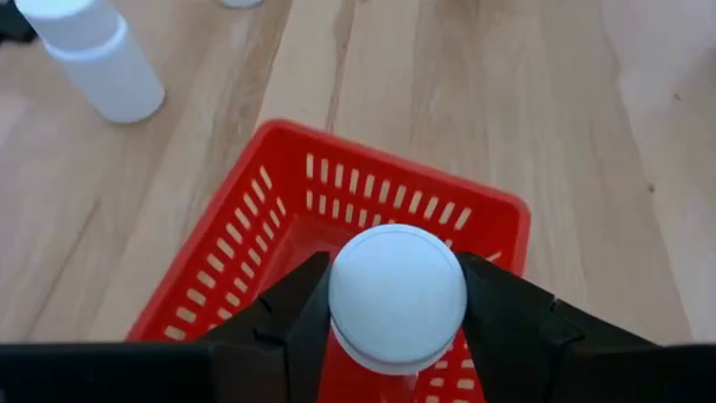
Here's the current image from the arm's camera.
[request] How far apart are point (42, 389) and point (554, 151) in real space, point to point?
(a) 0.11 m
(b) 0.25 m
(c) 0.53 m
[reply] b
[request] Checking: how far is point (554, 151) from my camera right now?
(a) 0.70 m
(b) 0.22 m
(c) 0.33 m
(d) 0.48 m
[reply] b
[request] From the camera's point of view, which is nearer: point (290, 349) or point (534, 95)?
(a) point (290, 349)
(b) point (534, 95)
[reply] a
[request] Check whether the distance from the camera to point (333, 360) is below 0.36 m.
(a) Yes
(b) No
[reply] a
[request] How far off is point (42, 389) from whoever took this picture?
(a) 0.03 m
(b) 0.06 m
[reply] a
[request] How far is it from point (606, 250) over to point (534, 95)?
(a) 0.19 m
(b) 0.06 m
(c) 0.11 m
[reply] c
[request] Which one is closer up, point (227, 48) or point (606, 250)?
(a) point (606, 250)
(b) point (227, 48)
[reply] a
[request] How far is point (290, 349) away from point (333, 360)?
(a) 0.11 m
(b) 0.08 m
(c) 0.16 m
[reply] a
